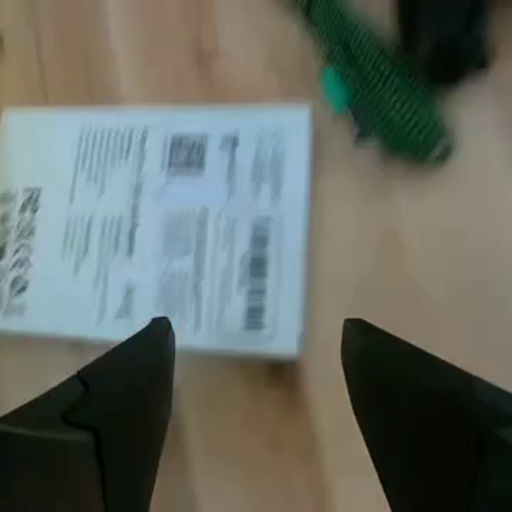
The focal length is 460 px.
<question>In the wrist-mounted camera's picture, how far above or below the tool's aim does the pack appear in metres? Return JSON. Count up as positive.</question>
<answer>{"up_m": 0.013}</answer>
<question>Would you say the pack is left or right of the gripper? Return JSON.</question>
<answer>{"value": "left"}</answer>
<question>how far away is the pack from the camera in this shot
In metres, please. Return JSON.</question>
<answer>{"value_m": 0.153}</answer>
